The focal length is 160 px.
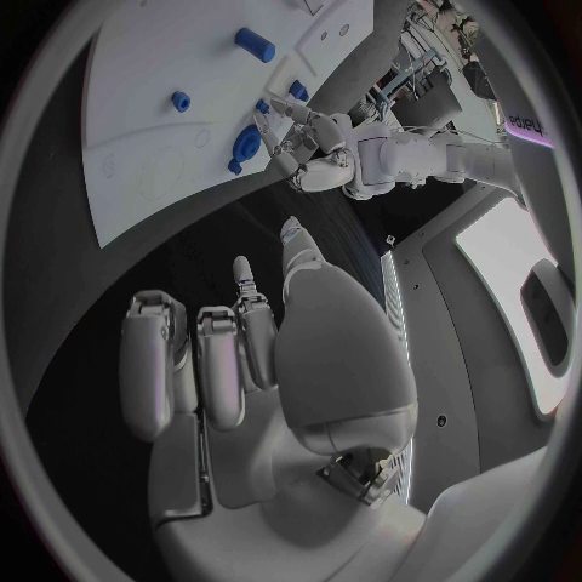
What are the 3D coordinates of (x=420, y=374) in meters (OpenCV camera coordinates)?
(1.164, 0.583, 1.071)

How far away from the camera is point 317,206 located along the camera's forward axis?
5.216 feet

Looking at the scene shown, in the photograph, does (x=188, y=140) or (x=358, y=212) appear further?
(x=358, y=212)

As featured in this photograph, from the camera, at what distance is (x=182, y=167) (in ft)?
0.54

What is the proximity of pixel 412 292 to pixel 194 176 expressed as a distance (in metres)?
2.26

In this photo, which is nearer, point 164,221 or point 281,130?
point 164,221

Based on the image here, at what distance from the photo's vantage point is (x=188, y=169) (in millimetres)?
176

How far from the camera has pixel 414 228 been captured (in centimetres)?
226.6

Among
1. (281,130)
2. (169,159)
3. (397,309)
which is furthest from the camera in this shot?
(397,309)

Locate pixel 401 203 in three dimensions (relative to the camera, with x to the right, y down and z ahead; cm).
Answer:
(191.9, -116.6, 217.3)

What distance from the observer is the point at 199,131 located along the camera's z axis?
144mm

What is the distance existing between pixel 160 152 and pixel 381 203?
9.559 ft

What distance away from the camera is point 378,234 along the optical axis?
246.3cm

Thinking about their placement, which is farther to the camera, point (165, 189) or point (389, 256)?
point (389, 256)

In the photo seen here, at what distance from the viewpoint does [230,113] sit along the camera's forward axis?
15.8 centimetres

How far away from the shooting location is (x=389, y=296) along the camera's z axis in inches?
78.07

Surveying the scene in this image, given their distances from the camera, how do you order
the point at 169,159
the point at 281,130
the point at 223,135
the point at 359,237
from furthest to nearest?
1. the point at 359,237
2. the point at 281,130
3. the point at 223,135
4. the point at 169,159

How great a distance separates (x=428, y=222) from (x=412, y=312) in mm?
1685

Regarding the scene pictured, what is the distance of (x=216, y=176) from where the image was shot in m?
0.25

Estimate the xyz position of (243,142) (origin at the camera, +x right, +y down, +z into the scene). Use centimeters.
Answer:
(-6.9, -19.0, 21.6)

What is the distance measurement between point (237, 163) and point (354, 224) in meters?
2.40

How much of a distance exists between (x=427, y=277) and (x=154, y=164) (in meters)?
2.42

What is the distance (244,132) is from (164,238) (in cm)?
20.1
